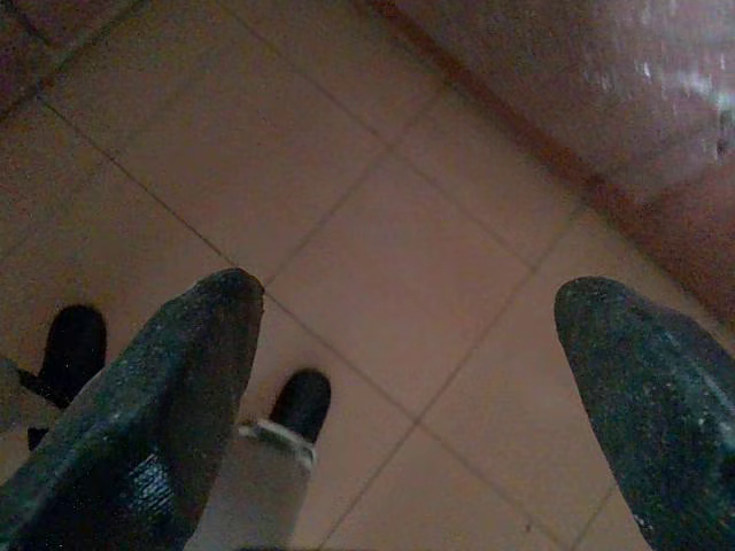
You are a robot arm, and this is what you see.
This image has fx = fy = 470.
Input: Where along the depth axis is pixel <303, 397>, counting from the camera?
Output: About 63.6 cm.
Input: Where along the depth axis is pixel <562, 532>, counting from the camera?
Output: About 65.6 cm.
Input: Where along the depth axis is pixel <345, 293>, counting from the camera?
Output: About 67.1 cm.
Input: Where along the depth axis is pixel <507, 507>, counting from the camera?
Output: About 65.1 cm.
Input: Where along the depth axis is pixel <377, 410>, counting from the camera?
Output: About 64.9 cm.
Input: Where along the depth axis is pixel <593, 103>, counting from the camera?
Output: About 51.2 cm.
